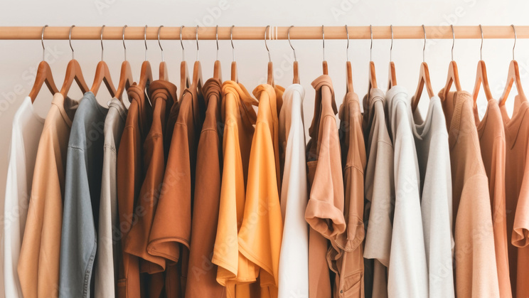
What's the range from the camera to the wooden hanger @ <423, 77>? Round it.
roughly 1.4m
